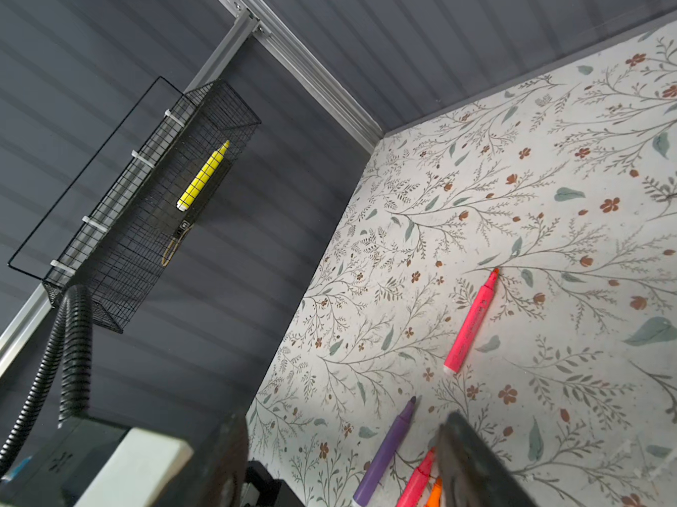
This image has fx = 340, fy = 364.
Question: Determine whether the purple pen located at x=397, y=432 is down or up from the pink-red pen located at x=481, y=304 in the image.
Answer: down

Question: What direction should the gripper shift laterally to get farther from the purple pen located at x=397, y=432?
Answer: left

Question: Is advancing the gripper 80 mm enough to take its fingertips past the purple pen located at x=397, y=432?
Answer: no

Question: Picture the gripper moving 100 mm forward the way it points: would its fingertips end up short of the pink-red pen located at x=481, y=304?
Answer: yes

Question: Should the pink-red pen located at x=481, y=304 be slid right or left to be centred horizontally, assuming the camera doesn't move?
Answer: left

